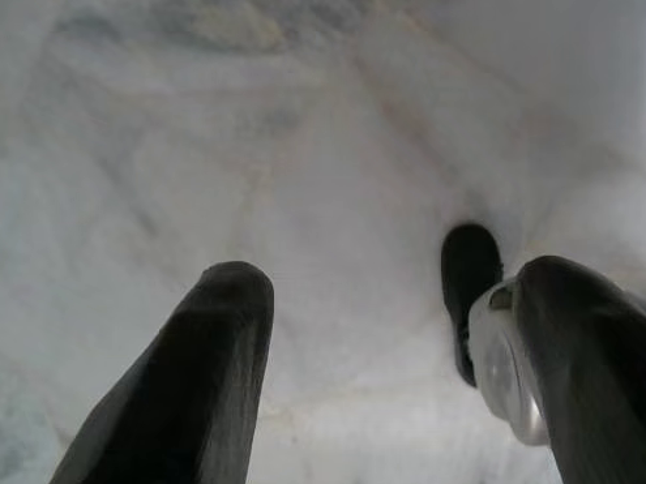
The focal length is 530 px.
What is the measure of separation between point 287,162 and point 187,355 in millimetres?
579

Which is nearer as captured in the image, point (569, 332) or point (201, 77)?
point (569, 332)

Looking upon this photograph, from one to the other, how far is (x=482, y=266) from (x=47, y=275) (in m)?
0.54

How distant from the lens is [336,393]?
2.127 ft

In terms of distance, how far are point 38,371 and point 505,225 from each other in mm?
619

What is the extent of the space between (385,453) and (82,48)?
2.023 feet

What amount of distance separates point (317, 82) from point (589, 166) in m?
0.33

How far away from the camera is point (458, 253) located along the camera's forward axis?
60.5cm

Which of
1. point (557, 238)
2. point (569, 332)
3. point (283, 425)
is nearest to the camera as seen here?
point (569, 332)

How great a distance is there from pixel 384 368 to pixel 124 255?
1.154ft

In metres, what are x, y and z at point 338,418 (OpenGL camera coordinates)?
(0.020, -0.218, -0.650)

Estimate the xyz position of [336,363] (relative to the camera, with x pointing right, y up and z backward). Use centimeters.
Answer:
(1.6, -14.9, -64.6)

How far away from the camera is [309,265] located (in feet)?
2.11

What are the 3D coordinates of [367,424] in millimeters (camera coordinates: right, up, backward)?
(55, -226, -645)

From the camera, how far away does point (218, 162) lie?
2.134 feet

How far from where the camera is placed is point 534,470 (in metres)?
0.62

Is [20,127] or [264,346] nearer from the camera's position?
[264,346]

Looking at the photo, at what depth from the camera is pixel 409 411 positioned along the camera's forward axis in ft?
2.09

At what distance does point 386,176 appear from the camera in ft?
2.04

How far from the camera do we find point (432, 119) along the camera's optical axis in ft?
2.00

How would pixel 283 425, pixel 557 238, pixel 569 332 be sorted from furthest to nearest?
pixel 283 425 > pixel 557 238 > pixel 569 332

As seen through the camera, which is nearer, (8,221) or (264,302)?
(264,302)

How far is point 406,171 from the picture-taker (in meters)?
0.62
